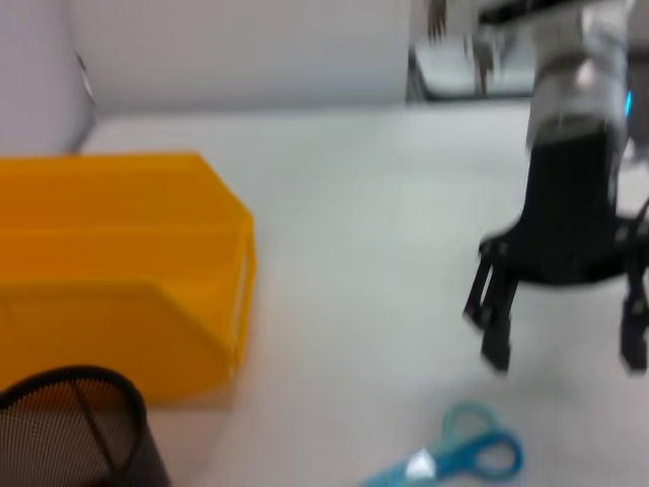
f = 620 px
3D dist point (348, 83) to point (367, 82):
2.4 centimeters
point (348, 83) depth:
76.1 centimeters
lens-to-point (81, 445) distance:
32.4 centimeters
direct distance point (53, 355)–point (81, 445):
7.1 centimeters
